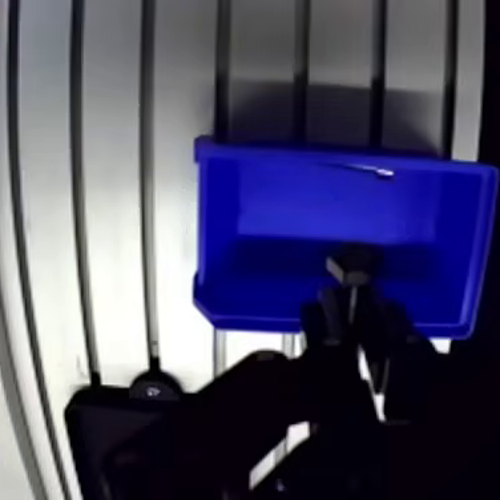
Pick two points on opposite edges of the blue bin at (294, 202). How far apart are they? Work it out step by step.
Physical span ≈ 17.0 cm
Edge pixels: (200, 232), (487, 256)
Span in pixels = √((487 - 200)² + (256 - 232)²) = 288 px
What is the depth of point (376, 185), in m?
0.33
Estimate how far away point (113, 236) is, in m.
0.35
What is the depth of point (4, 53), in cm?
30.7
